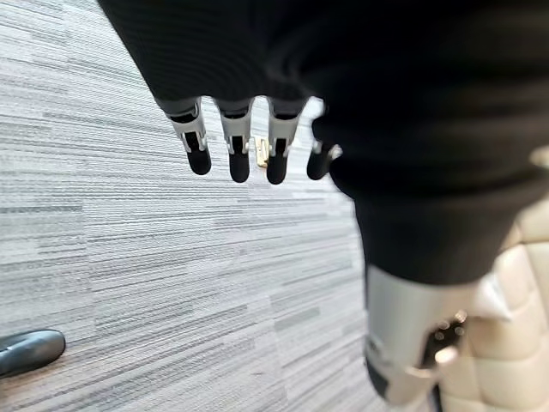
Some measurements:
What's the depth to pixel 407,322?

0.070 m

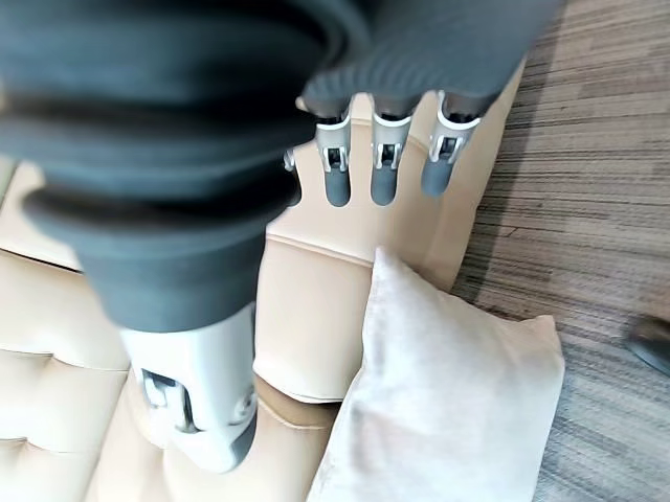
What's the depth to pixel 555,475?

0.521 m

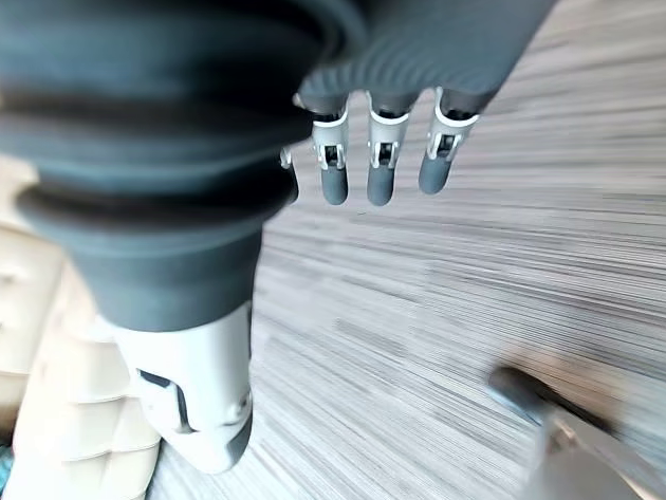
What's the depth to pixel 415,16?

0.059 m

